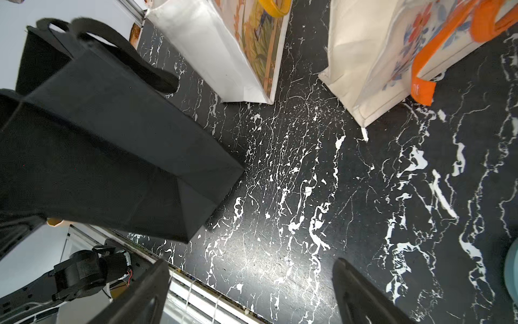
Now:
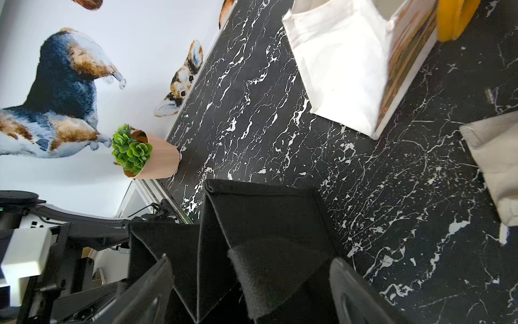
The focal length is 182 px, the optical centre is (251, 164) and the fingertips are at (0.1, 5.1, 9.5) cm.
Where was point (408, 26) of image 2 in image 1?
[238, 5]
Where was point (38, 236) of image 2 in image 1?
out of view
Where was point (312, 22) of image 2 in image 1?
[170, 15]
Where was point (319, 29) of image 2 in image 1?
[181, 20]
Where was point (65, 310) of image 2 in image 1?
out of view
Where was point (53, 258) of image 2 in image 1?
out of view
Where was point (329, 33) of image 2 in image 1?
[192, 23]
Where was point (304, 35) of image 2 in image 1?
[173, 27]
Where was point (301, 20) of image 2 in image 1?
[161, 14]
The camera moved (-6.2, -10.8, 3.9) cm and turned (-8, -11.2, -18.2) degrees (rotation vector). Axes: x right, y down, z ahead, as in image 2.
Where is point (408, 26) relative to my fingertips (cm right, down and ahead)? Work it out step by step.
Match in image 1: (238, 5)
Lens distortion: small, but non-square pixels can throw off triangulation
Depth ≈ 19.1 cm
Right of the camera ≈ 16.6 cm
Down from the camera ≈ -13.6 cm
Offset = (right, down, depth) - fingertips = (16.6, -13.6, 19.1) - (0.1, 5.1, 9.5) = (16.5, -18.7, 9.6) cm
If I closed now, would that point be between the fingertips? no
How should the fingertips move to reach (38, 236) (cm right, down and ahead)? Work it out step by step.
Match in image 1: out of view, so can't triangulate
Depth ≈ 15.8 cm
Right of the camera ≈ -18.6 cm
Down from the camera ≈ 5.9 cm
Offset = (right, down, depth) - fingertips = (-18.6, 5.9, 15.8) - (0.1, 5.1, 9.5) = (-18.7, 0.8, 6.3) cm
If I closed now, would that point be between the fingertips? no
